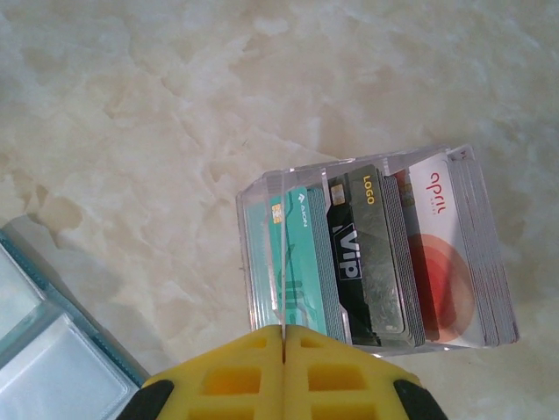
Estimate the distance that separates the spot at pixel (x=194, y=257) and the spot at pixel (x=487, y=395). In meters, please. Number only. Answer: 0.209
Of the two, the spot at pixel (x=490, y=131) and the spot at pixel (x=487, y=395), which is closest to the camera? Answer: spot at pixel (x=487, y=395)
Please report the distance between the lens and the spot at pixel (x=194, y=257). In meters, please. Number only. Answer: 0.226
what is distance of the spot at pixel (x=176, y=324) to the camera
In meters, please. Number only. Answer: 0.217
